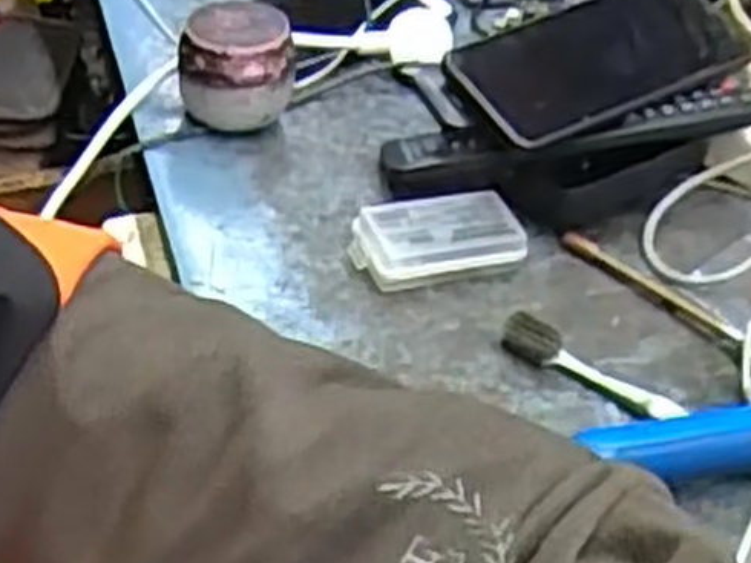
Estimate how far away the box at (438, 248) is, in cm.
61.4
